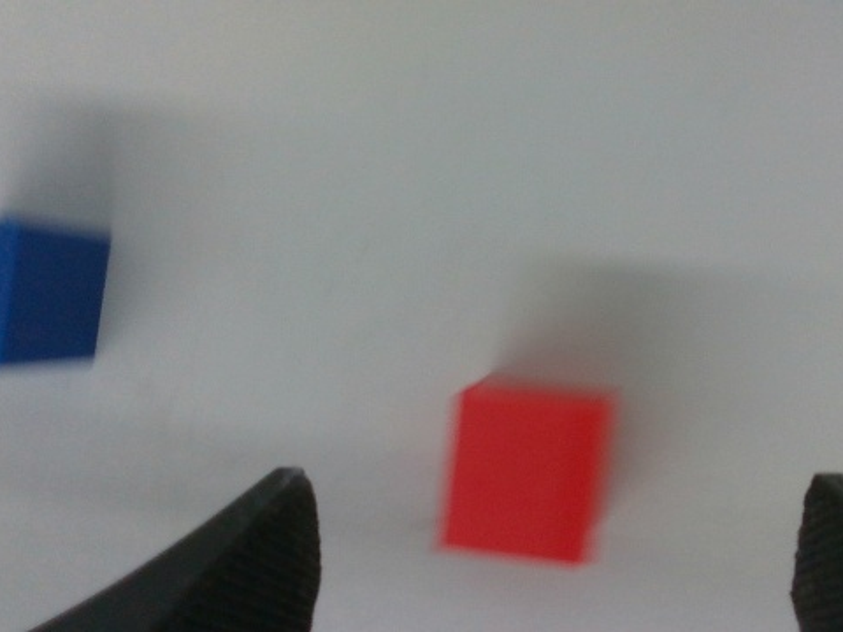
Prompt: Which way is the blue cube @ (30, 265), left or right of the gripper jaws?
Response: Left for the blue cube @ (30, 265).

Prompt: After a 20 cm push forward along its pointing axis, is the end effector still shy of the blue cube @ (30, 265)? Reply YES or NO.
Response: NO

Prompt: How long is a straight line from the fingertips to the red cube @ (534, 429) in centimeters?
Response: The red cube @ (534, 429) is 11.3 cm away.

